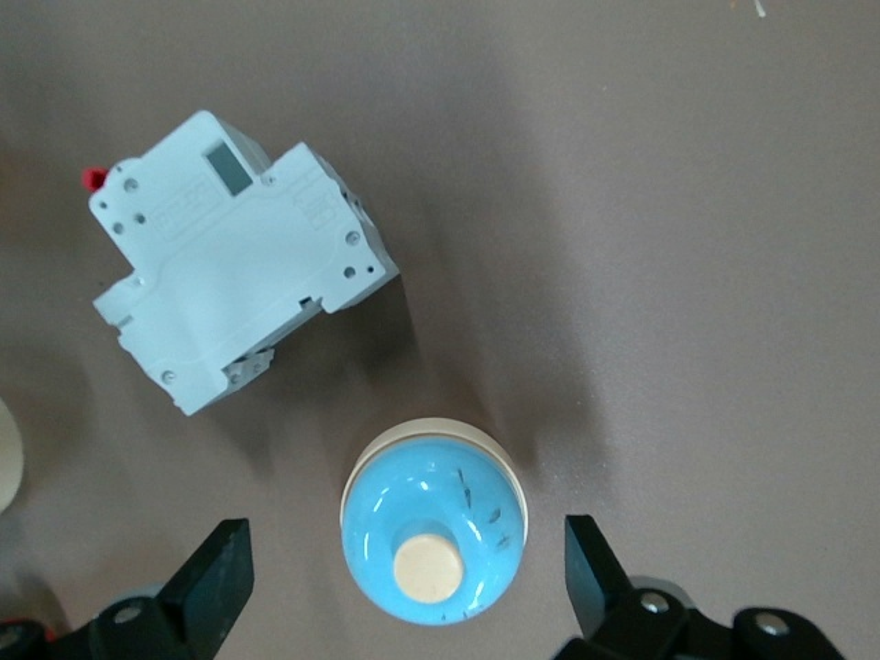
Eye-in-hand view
Give the depth of the bell near <433, 536> relative to the camera.
15.1 centimetres.
How much jaw opening does the bell near <433, 536> require?
5.8 centimetres.
